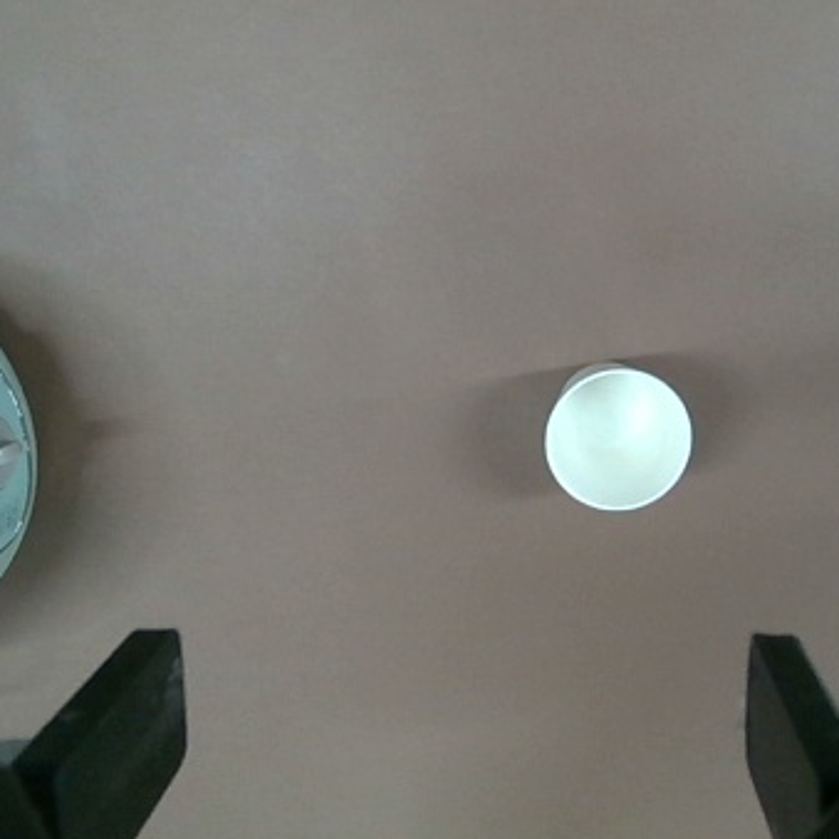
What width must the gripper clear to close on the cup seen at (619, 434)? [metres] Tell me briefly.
The cup seen at (619, 434) is approximately 0.080 metres in width.
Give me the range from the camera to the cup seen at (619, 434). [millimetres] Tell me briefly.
The cup seen at (619, 434) is at a depth of 536 millimetres.
